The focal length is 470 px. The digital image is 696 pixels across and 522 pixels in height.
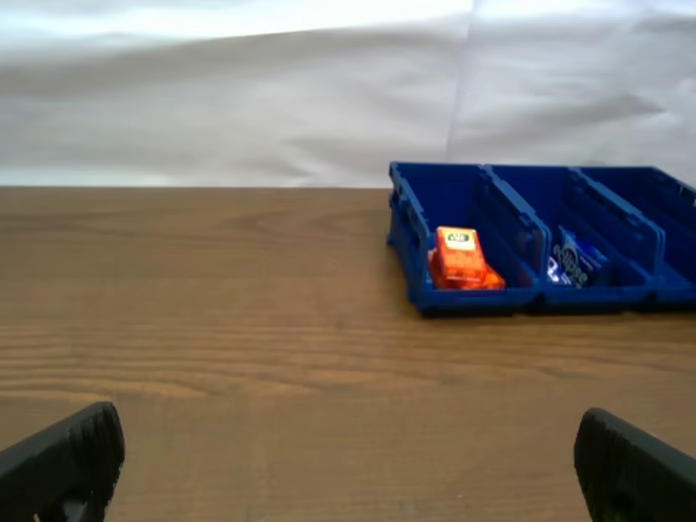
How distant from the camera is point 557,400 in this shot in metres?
0.332

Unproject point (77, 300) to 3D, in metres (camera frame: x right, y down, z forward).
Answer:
(-0.228, 0.034, 0.390)

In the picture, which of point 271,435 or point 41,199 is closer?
point 271,435

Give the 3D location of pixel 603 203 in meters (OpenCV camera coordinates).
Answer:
(0.240, -0.054, 0.443)

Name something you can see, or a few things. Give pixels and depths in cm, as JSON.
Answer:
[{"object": "white backdrop", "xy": [176, 87], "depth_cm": 52.7}]

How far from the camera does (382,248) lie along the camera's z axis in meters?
0.498

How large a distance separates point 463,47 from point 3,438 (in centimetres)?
54.8

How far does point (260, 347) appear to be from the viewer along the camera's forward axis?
14.11 inches

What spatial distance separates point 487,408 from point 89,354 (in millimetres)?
287

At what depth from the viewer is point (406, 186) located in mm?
418

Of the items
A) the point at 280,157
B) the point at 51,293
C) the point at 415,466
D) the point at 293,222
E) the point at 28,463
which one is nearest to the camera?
the point at 28,463

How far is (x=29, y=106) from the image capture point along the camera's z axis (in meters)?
0.526

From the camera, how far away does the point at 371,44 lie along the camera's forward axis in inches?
20.48

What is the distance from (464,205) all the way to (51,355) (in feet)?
1.303

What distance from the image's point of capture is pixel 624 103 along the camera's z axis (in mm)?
589

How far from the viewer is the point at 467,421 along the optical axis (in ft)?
1.021

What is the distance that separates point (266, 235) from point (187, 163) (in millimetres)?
158

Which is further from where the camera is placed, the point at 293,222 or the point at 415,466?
the point at 293,222
